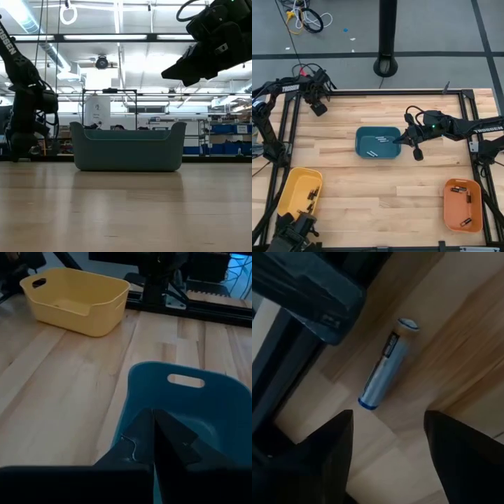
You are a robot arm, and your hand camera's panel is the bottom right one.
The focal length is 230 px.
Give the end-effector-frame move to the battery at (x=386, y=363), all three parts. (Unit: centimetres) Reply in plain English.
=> Getting the fingertips onto the battery at (x=386, y=363) requires moving 0.2cm left, 2.9cm up and 0.5cm back.
